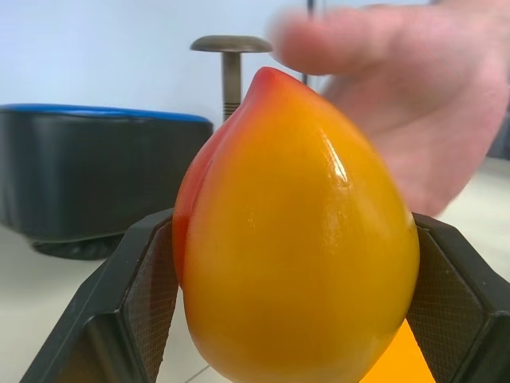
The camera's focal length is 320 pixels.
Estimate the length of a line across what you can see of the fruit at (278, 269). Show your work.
True size: about 6.3 cm
Edge pixels: (210, 364), (369, 145)
Size in pixels = sqrt((369 - 210)^2 + (364 - 145)^2) = 271 px
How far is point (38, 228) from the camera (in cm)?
28.6
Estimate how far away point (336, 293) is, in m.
0.063
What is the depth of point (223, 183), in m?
0.067
